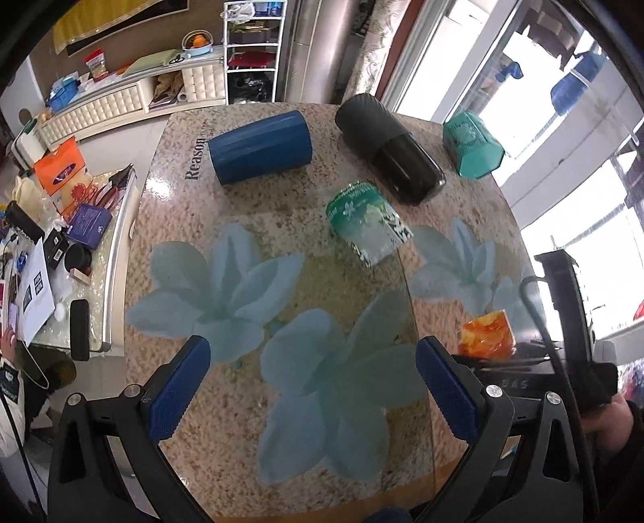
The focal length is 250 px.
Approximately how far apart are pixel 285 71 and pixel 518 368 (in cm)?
173.8

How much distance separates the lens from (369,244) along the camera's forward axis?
231mm

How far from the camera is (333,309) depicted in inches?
9.91

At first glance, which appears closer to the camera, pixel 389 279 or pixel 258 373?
pixel 258 373

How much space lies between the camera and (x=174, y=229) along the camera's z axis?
25.2 cm

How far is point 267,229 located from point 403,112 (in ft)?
5.671

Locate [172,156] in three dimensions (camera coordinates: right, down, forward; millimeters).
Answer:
(-212, -163, 289)

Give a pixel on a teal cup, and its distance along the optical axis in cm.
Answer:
[473,145], 31.3 cm

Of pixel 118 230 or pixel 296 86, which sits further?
pixel 296 86

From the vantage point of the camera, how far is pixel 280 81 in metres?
1.269

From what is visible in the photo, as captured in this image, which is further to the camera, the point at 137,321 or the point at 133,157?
the point at 133,157

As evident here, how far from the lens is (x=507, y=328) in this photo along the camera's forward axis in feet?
0.640

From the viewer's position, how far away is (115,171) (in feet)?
1.892

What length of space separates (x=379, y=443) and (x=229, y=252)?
262mm

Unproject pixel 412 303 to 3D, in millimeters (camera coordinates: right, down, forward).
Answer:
(110, 41, 270)

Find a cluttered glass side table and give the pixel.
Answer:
(93, 250)

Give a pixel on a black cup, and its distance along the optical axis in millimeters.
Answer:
(392,146), 278 millimeters

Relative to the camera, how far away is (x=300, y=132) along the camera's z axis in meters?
0.249

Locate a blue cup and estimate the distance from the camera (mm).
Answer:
[262, 146], 248 mm

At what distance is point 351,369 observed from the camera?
0.232 metres

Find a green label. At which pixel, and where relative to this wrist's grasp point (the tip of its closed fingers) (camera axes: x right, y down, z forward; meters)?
[368, 223], offset (0.049, -0.076, 0.098)

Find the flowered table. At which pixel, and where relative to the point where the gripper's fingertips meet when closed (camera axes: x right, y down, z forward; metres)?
[226,281], offset (-0.093, -0.020, 0.111)

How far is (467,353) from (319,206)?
0.237 metres
